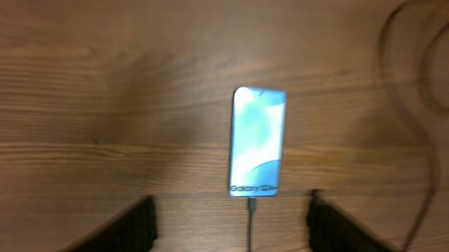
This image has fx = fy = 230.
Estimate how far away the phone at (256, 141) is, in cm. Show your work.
Real span ~ 16.0 cm
Endpoints: (253, 196), (260, 88)
Span in the image = sqrt((260 - 253)**2 + (196 - 88)**2) = 108 px
Depth = focal length * real span / span in the image = 230 * 16.0 / 108 = 34.1 cm
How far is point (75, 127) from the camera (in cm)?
29.2
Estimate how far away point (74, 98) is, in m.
0.29
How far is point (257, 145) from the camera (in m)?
0.33
